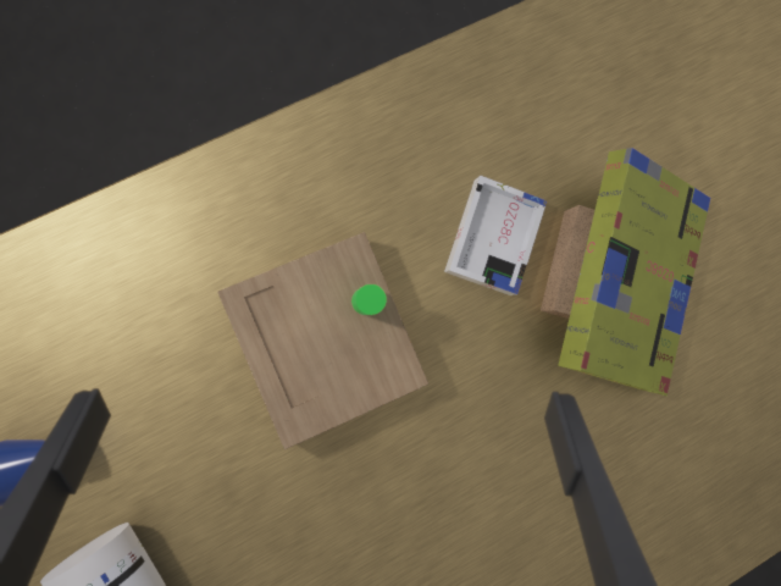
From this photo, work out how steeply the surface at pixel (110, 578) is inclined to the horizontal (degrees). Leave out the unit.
34

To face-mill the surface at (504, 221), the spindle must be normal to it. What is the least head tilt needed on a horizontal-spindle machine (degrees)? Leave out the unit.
90

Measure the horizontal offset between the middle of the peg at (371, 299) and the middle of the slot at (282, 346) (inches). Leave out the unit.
2.8

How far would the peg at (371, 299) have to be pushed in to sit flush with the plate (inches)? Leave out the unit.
1.6

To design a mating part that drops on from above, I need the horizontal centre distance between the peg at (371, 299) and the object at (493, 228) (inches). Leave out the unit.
5.0

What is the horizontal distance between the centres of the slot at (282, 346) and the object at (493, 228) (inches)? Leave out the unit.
7.8

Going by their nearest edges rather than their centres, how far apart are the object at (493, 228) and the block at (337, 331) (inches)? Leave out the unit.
2.2

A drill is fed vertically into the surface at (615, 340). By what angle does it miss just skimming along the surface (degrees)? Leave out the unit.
67

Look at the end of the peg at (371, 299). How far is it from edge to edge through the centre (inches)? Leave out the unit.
0.8

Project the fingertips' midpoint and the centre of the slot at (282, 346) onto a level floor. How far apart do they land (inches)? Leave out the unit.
1.0

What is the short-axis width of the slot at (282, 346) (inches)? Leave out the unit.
0.9

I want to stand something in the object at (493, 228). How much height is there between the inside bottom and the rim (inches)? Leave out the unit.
0.5

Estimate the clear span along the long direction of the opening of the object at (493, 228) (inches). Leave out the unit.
3.0

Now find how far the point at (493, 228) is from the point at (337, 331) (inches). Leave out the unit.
6.5

